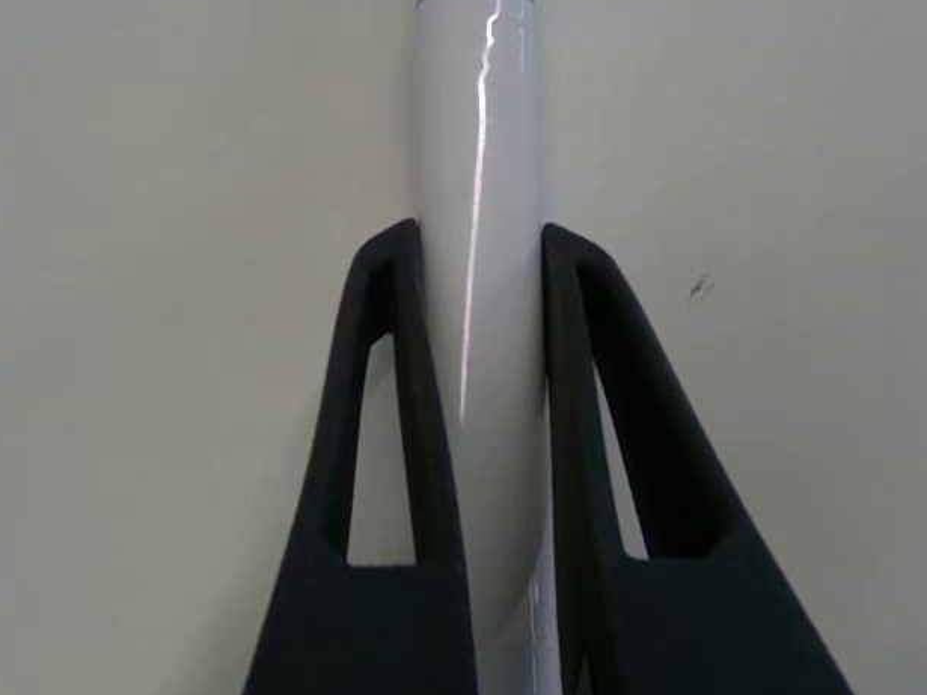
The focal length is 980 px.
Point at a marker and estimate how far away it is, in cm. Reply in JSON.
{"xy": [478, 118], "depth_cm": 12.0}
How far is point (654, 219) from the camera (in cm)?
13.8
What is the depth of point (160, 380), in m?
0.134
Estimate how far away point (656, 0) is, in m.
0.146
